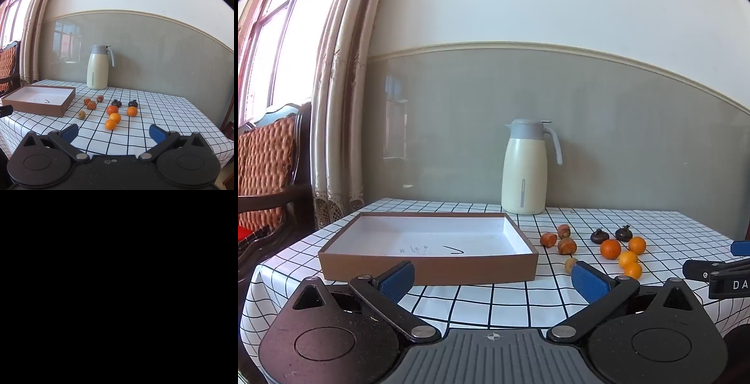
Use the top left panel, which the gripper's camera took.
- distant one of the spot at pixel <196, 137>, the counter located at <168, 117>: The counter located at <168, 117>
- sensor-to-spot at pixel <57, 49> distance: 28.8 in
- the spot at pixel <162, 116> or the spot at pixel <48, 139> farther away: The spot at pixel <162, 116>
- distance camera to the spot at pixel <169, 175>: 1.5 in
